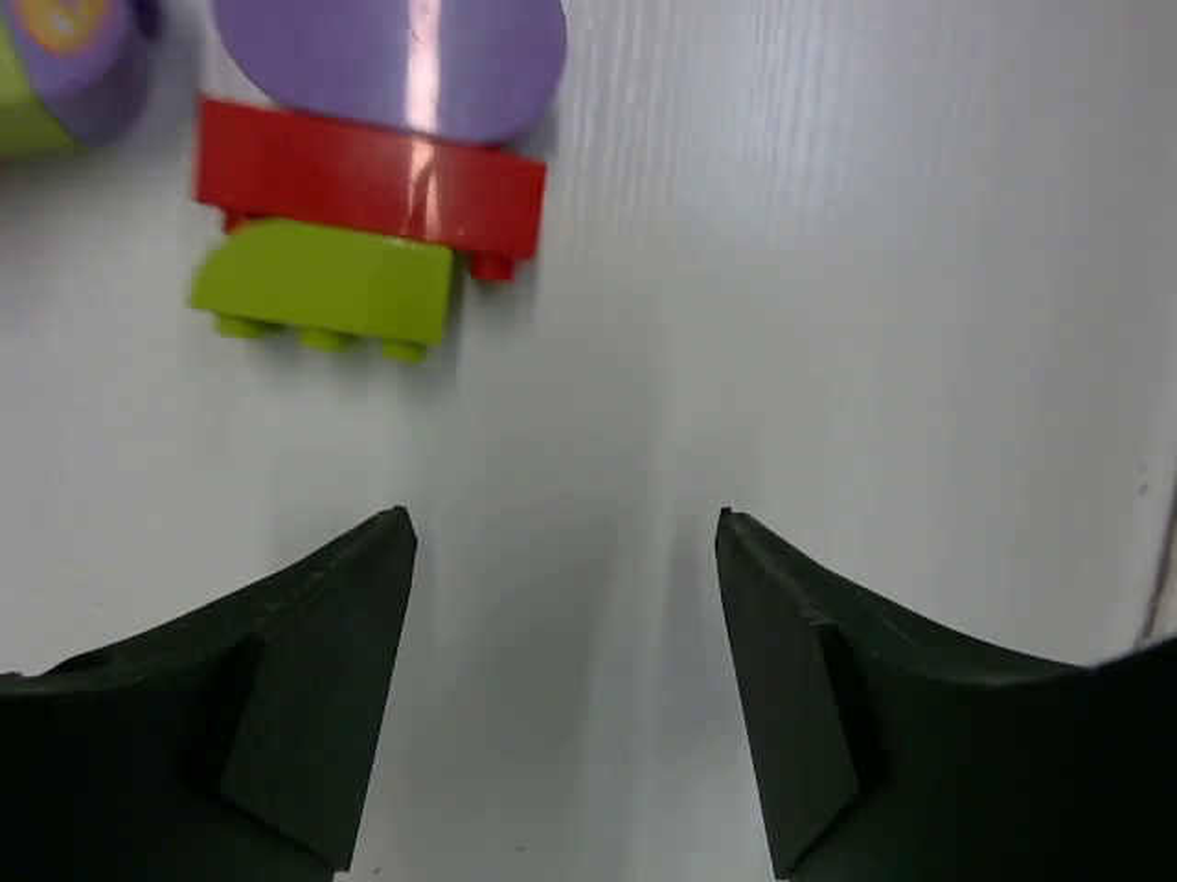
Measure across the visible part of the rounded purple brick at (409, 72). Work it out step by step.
Real size: about 5.7 cm
Edge pixels: (245, 72), (561, 72)
Apparent size = 561 - 245 = 316 px
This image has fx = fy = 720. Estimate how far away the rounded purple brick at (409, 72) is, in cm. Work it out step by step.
Distance from the camera = focal length * real size / apparent size = 720 * 5.7 / 316 = 13.0 cm
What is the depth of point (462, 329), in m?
0.173
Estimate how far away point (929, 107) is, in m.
0.179
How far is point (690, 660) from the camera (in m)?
0.201
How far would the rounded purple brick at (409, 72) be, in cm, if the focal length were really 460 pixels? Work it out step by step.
Distance from the camera = focal length * real size / apparent size = 460 * 5.7 / 316 = 8.3 cm
